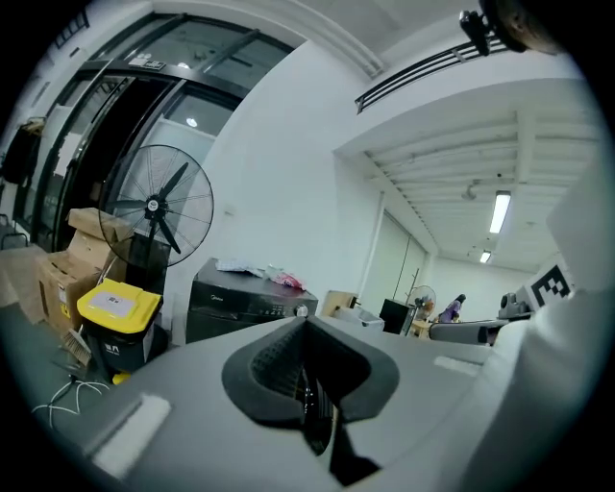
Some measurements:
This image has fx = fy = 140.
Q1. Camera distance of the spot at pixel [220, 126]? Tell me briefly.
A1. The spot at pixel [220, 126] is at a depth of 119.6 cm.

Q2. Camera distance of the machine located at [241, 307]? Tell me briefly.
A2. The machine located at [241, 307] is at a depth of 52.9 cm.

Q3. Camera distance of the spot at pixel [397, 290]? Tell me briefly.
A3. The spot at pixel [397, 290] is at a depth of 319.3 cm.

